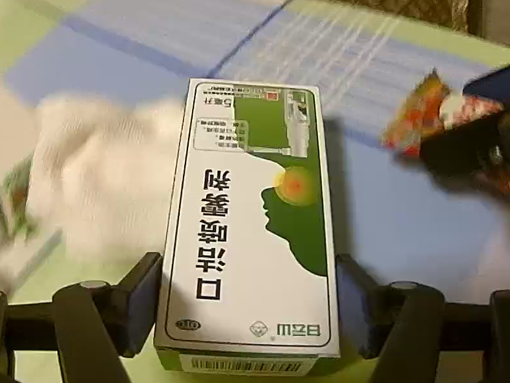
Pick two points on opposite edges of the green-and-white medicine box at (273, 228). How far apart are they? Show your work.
Actual size ≈ 5.1 cm
Opposite edges: (168, 225), (332, 231)
Apparent size = √((332 - 168)² + (231 - 225)²) = 164 px
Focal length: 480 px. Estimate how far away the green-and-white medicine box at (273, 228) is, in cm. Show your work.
Depth = focal length · actual size / apparent size = 480 · 5.1 / 164 = 14.9 cm
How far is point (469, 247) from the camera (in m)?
0.173
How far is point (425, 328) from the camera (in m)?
0.081
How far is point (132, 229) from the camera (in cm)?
19.1
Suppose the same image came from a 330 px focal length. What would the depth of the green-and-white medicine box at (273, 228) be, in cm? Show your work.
Depth = focal length · actual size / apparent size = 330 · 5.1 / 164 = 10.3 cm
